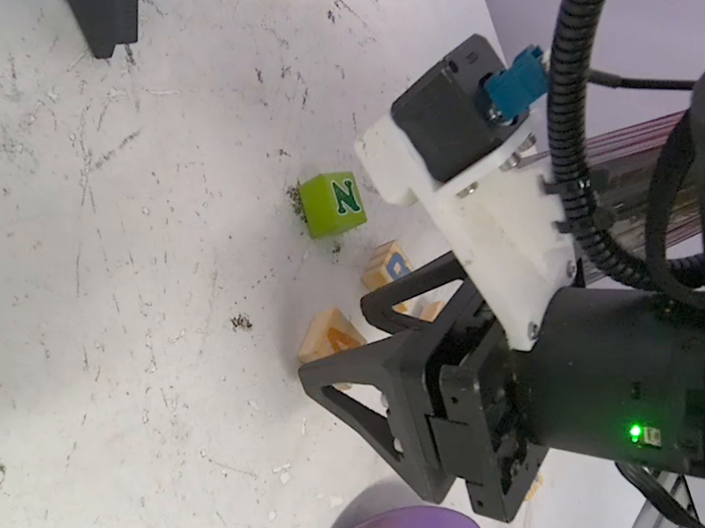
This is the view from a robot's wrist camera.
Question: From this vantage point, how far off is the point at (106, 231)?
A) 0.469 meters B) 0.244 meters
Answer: B)

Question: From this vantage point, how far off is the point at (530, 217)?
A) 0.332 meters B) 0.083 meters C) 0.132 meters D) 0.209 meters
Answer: D)

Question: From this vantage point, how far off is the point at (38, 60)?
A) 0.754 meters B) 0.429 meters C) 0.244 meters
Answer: C)

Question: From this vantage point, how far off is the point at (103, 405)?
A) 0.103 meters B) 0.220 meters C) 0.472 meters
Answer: B)

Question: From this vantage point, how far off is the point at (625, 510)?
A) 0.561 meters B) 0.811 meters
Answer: A)

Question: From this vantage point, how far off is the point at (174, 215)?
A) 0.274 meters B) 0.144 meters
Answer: A)

